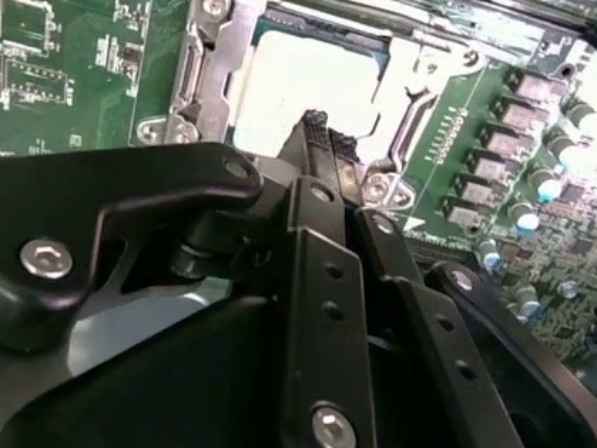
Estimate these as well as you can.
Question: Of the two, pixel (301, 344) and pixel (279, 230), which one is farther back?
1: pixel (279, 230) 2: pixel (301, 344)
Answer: 1

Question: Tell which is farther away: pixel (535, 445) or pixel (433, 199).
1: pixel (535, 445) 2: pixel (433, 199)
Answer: 2

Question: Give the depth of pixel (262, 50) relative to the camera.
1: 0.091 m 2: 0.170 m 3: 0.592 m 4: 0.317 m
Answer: 2

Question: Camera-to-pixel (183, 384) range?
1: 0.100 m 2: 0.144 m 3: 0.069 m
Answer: 3

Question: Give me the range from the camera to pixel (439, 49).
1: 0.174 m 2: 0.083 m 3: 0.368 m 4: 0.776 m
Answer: 1

